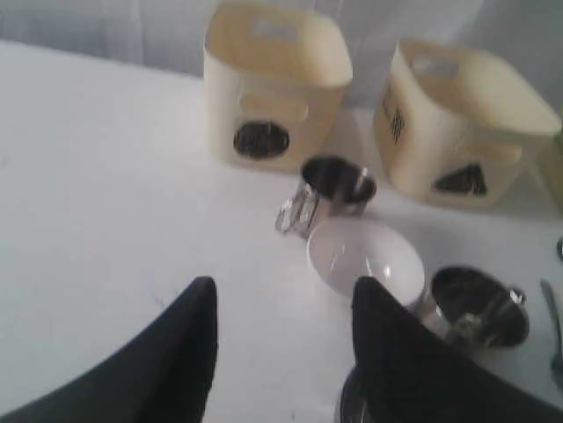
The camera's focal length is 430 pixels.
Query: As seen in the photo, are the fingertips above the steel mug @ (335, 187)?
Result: Nope
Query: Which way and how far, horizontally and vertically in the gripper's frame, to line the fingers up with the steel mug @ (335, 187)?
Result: 6.1 cm to the right, 9.4 cm down
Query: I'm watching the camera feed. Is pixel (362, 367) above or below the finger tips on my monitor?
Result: Below
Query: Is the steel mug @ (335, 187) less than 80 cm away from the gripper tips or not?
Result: Yep
